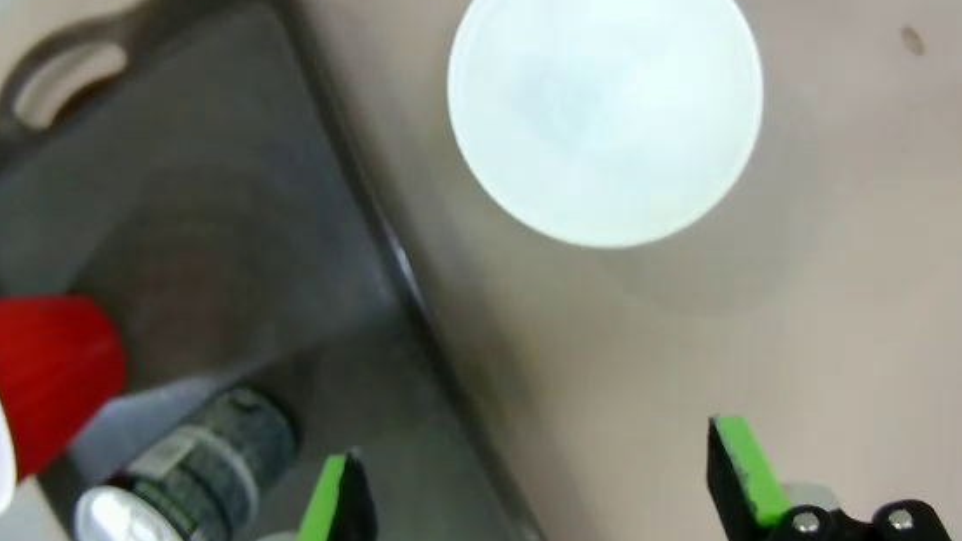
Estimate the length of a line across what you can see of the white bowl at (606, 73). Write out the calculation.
Actual size ≈ 12.3 cm
Edges: (447, 89), (761, 89)
Size in pixels = 761 − 447 = 314 px
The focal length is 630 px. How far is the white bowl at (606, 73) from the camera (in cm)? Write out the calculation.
Distance = focal length × actual size / size in pixels = 630 × 12.3 / 314 = 24.7 cm
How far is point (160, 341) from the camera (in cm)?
27.0
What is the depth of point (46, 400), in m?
0.218
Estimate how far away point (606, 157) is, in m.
0.256
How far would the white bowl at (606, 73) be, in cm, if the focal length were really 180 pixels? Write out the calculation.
Distance = focal length × actual size / size in pixels = 180 × 12.3 / 314 = 7.1 cm
